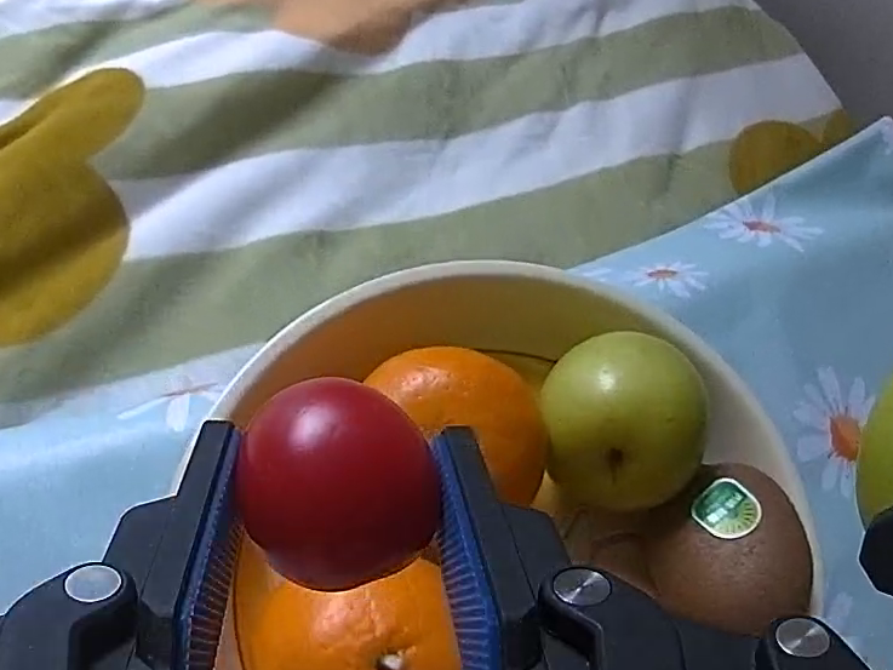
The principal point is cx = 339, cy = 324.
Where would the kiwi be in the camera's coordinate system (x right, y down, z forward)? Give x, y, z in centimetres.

11.0, 8.4, 17.7

